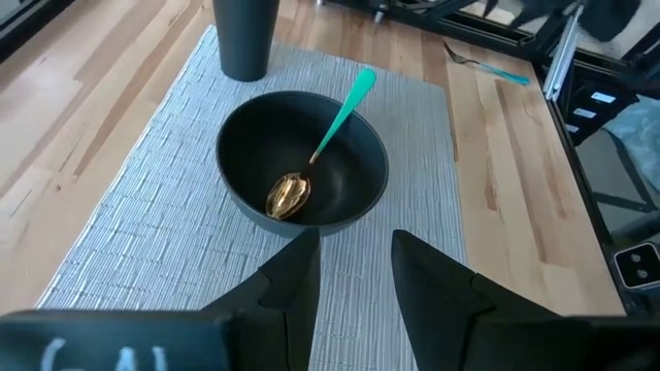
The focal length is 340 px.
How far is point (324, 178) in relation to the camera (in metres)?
0.360

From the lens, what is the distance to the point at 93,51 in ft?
1.331

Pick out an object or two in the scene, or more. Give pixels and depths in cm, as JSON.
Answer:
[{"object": "spoon", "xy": [314, 160], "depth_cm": 35.4}]

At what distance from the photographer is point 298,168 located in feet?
1.186

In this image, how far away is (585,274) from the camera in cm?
39.4

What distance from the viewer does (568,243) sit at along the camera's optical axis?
16.29 inches

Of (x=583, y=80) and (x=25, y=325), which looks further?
(x=583, y=80)

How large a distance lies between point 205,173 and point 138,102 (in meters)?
0.125

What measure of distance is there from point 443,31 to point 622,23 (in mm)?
330

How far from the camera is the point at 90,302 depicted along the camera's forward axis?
0.264 metres

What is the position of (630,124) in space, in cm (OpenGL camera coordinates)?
(213.1, 46.2, -236.3)

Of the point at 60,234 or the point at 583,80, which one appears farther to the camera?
the point at 583,80

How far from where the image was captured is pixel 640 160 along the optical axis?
2.273 m

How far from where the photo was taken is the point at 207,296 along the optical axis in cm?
28.5

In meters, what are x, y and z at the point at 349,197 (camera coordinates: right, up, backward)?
(0.017, -0.009, -0.342)

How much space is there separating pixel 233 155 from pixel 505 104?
1.514 feet

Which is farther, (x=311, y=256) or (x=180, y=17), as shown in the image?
(x=180, y=17)

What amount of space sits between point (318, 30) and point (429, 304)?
0.547 m
